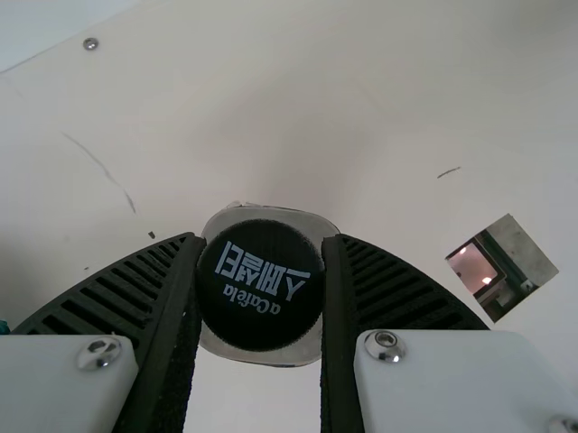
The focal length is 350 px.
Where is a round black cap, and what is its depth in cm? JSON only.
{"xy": [259, 271], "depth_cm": 10.3}
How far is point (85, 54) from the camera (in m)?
0.340
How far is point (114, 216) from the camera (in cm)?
29.7
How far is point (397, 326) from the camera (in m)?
0.082
